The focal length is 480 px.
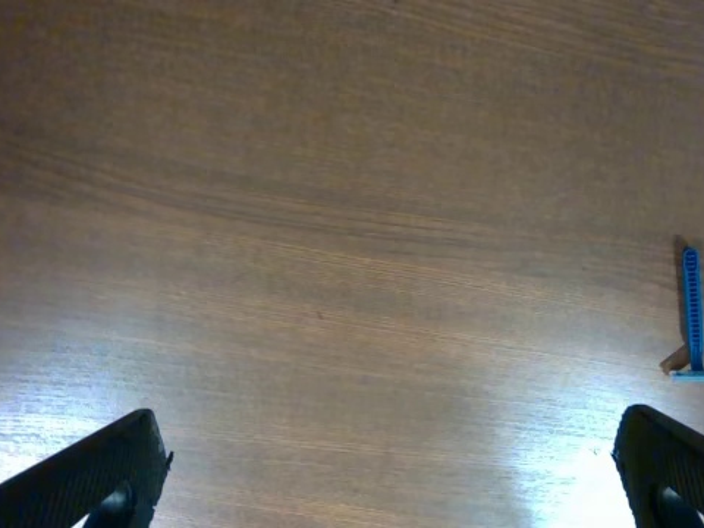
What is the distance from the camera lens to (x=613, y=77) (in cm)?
34.6

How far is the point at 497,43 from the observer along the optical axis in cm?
34.6

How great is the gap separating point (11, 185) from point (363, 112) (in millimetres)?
266

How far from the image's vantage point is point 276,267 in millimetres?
378

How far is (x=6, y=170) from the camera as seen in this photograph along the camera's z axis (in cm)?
37.3

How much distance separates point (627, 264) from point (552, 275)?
0.207 feet

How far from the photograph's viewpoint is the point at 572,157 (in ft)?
1.170

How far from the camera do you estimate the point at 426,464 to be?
1.315 ft

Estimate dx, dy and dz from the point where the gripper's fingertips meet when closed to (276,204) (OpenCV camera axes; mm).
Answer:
(-65, -79, 275)

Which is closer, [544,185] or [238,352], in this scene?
[544,185]

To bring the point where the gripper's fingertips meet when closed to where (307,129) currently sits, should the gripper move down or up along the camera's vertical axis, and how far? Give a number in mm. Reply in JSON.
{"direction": "up", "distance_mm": 134}

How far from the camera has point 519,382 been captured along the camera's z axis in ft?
1.269

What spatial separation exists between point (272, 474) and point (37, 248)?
25.5 centimetres

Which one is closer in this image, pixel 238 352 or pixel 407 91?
pixel 407 91

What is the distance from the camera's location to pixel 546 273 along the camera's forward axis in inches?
14.63

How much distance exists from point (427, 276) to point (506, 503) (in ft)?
0.712

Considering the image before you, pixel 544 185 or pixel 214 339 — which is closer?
pixel 544 185

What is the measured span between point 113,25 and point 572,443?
48.8 centimetres

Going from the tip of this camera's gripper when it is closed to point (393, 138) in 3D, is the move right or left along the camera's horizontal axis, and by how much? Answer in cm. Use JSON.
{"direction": "right", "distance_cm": 2.4}

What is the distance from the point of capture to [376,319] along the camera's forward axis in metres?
0.382

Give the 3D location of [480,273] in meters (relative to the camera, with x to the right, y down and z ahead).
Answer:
(0.103, 0.008, 0.373)

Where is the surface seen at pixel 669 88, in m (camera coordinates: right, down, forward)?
(0.246, -0.136, 0.345)

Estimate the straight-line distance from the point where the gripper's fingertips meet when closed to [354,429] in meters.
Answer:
0.320

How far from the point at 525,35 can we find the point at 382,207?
16.8cm

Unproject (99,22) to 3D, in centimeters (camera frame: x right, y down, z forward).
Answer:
(-17.9, -17.2, 35.5)
